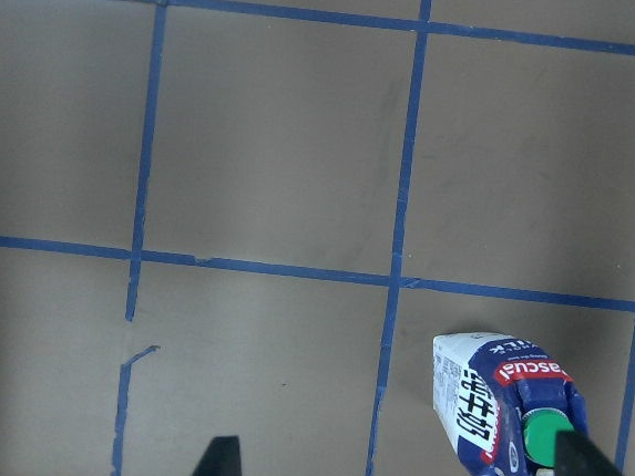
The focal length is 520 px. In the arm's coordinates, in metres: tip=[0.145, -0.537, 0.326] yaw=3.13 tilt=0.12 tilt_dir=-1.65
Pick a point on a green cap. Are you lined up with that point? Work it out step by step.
Green cap: at (544, 423)
Where the gripper would land: (367, 322)
Gap right in the image ≈ 0.098 m
Gap up in the image ≈ -0.041 m
Image right, in the arm's axes = (cos(yaw), sin(yaw)) = (cos(3.13), sin(3.13)) = (-1.000, 0.012)
Image up, in the arm's axes = (-sin(yaw), cos(yaw)) = (-0.012, -1.000)
Move = gap right × image right + gap up × image up = 0.098 × (-1.000, 0.012) + (-0.041) × (-0.012, -1.000) = (-0.098, 0.042) m
Goal = tip + move = (0.145, -0.537) + (-0.098, 0.042) = (0.047, -0.495) m
Distance to move = √((-0.098)² + 0.042²) = 0.107 m
Lined up (within 0.02 m)? 0.107 ≥ 0.02, so no
